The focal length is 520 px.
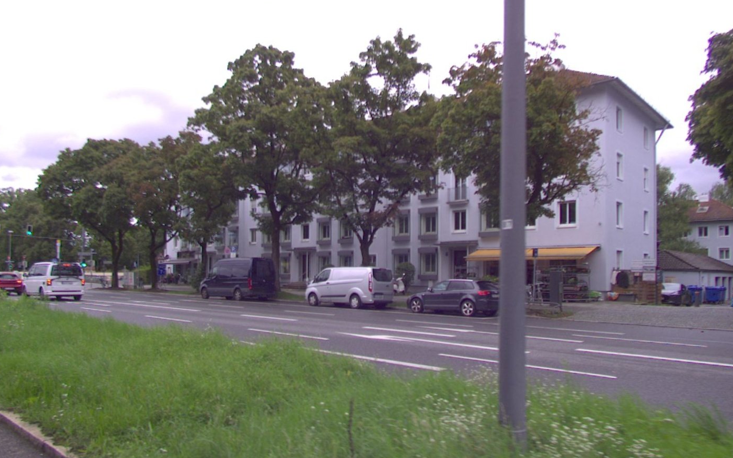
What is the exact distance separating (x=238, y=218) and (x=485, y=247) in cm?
2765

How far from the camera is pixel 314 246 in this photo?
44.4 metres

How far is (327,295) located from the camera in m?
25.4

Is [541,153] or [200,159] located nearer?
[541,153]

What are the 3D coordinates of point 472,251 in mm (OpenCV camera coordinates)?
(6850, 1416, 34025)

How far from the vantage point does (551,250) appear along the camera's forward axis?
98.6 feet

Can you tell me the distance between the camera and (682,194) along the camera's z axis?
63182 mm

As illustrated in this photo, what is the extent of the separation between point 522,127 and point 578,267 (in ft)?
93.0

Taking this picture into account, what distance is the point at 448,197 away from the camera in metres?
35.5

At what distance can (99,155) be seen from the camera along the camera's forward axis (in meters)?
47.9

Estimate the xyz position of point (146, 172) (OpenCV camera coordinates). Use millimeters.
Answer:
(-17836, -4464, 42882)

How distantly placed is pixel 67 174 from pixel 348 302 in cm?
3394

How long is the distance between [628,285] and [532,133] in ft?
92.4

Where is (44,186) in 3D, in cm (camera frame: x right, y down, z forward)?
(-2846, -361, 4664)

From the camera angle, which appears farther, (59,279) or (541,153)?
(59,279)

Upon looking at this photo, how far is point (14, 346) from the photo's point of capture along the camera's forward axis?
26.1 feet

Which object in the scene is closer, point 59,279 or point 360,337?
point 360,337

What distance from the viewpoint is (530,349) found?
10.5m

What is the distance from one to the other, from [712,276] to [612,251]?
2145cm

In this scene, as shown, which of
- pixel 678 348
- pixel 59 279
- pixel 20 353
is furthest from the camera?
pixel 59 279

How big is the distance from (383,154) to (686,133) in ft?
49.8

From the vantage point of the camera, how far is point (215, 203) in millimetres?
39773

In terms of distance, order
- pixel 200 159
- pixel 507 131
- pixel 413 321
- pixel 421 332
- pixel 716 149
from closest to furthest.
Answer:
1. pixel 507 131
2. pixel 421 332
3. pixel 413 321
4. pixel 716 149
5. pixel 200 159
